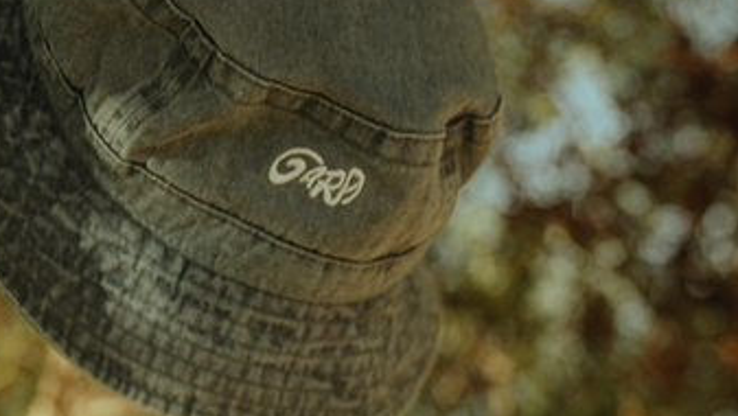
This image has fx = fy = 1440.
Checking: how far is the hat crown @ [263, 44] from the denim bucket hat @ [200, 112]? In inches, please. -> 1.4
Depth reading at the hat crown? In inches, please. -> 21.8
Quick check: how far is the embroidered logo @ [316, 176] from the hat brim @ [88, 233]? In inches, please. -> 4.0
How far is pixel [191, 5] located from pixel [18, 257]? In inches, please. -> 5.1
